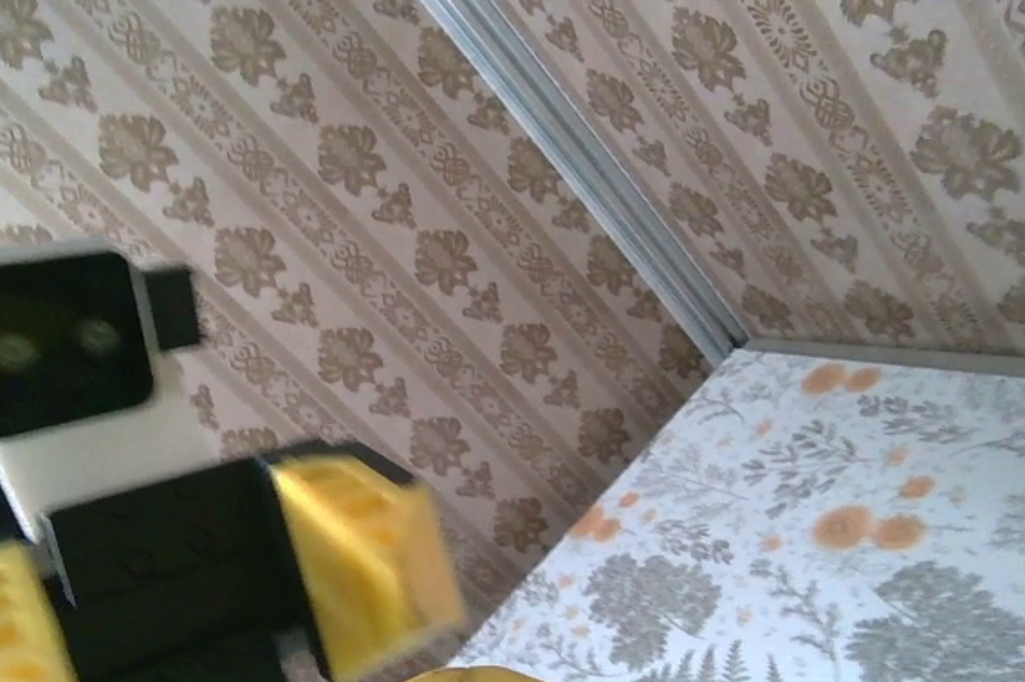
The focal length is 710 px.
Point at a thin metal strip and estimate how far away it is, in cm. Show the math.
Location: (480, 27)
Edges: (569, 183), (608, 152)
Span in pixels = sqrt((608 - 569)**2 + (183 - 152)**2) = 50 px
Real span ~ 5.0 cm
Distance = focal length * real span / span in pixels = 710 * 5.0 / 50 = 71.0 cm
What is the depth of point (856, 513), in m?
0.51
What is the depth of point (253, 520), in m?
0.19
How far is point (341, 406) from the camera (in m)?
0.73
